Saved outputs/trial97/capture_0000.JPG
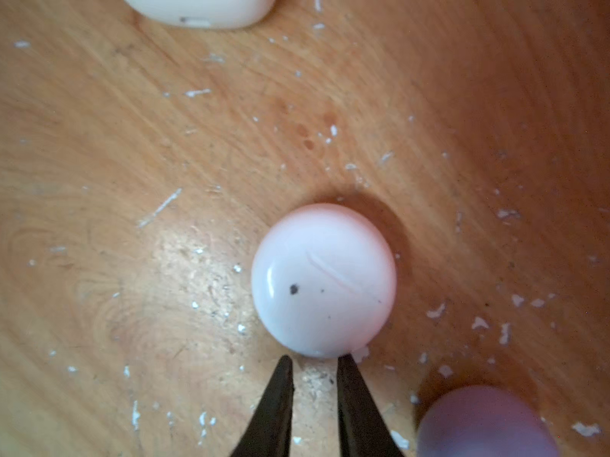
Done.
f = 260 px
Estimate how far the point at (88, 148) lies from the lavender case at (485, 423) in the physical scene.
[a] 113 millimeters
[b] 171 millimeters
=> [b]
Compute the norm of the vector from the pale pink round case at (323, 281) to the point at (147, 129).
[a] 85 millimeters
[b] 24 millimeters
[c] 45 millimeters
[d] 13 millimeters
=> [a]
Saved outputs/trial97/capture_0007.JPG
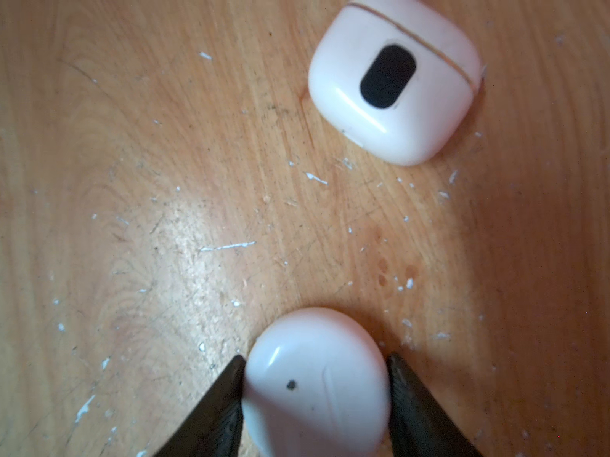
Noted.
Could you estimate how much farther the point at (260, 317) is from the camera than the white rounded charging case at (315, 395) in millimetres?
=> 25 millimeters.
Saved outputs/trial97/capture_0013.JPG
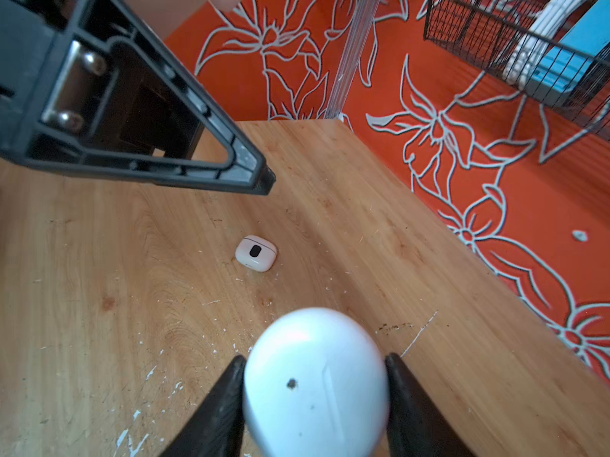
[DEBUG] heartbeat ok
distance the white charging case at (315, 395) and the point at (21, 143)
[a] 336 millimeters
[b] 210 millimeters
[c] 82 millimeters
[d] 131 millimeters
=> [d]
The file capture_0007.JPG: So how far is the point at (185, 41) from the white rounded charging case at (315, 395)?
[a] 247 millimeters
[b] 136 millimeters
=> [b]
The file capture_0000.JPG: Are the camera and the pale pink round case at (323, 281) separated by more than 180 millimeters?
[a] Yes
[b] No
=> [b]
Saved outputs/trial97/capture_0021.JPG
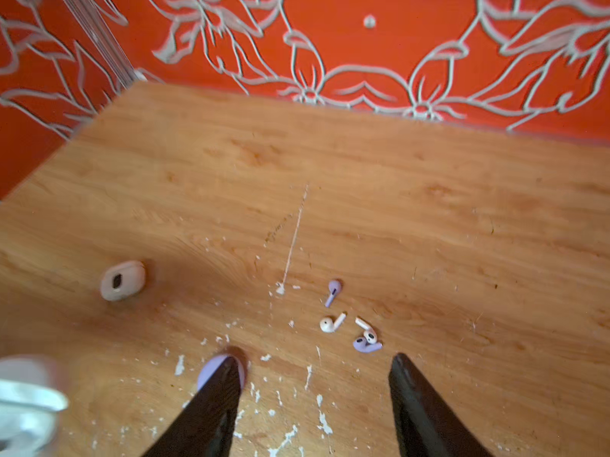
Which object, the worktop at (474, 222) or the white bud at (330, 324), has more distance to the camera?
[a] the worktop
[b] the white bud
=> [a]
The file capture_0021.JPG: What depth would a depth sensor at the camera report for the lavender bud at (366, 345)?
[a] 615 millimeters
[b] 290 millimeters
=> [b]
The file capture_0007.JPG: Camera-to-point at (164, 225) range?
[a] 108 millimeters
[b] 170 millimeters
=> [a]
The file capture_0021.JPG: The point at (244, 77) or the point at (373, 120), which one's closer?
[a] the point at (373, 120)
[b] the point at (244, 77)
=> [a]
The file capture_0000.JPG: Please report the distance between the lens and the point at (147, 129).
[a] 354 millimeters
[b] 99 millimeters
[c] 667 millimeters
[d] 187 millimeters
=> [b]
